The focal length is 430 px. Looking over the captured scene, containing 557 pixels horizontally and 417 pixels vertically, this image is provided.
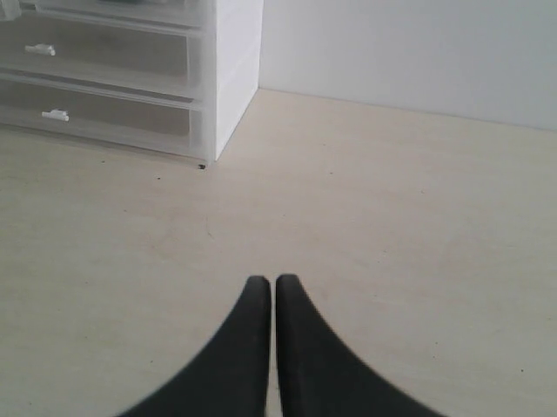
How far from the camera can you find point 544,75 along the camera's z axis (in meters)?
0.595

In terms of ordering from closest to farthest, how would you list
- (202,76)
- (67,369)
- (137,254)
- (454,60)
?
(67,369)
(137,254)
(202,76)
(454,60)

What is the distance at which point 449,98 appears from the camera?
635 millimetres

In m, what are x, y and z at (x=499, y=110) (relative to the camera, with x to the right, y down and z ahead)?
(0.325, -0.118, 0.634)

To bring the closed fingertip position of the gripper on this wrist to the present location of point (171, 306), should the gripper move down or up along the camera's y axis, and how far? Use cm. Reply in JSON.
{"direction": "down", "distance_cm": 5.7}

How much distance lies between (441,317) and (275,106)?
39.7 centimetres

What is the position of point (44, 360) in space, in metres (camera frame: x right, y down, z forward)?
(-0.154, 0.113, 0.287)

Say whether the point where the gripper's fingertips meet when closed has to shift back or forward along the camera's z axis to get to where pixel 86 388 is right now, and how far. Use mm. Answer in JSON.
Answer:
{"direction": "forward", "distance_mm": 154}

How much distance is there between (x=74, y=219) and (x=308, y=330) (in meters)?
0.371

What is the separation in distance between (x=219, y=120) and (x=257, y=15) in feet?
0.596

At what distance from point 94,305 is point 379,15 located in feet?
1.635

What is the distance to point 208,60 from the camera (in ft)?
1.402

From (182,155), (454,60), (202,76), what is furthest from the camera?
(454,60)

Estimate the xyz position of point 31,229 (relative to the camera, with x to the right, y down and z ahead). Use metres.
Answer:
(-0.219, 0.034, 0.386)

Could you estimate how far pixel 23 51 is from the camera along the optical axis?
17.79 inches

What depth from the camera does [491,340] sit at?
334mm

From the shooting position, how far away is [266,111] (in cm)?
62.3

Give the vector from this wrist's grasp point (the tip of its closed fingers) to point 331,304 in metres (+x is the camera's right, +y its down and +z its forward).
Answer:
(0.044, 0.060, 0.227)

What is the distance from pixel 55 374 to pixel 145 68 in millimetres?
296

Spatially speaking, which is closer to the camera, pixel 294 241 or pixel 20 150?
pixel 294 241

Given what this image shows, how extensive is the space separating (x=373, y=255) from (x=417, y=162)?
19.5 centimetres

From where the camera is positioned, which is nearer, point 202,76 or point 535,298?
point 535,298

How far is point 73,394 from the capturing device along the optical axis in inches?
10.66

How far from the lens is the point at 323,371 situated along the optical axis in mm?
72

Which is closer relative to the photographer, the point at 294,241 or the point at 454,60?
the point at 294,241

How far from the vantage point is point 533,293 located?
378mm

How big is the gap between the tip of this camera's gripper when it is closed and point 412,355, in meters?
0.237
